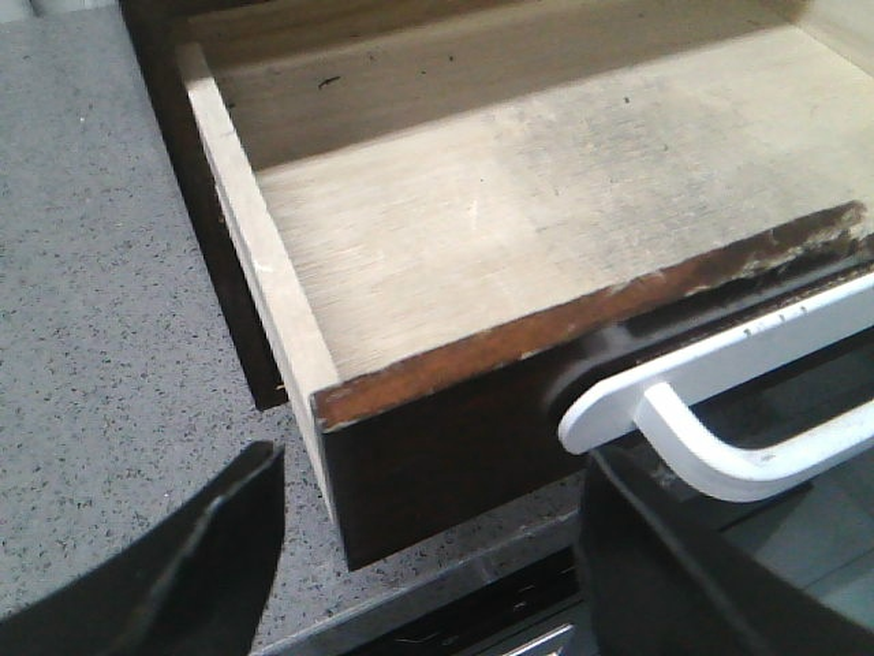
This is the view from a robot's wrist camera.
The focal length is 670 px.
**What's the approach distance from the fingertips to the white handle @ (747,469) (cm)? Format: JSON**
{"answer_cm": 2.7}

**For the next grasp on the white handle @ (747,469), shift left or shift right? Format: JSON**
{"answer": "right"}

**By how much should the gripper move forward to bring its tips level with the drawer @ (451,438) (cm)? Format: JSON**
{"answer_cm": 3.0}

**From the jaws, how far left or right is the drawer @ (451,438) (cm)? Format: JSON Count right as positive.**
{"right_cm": 0.4}

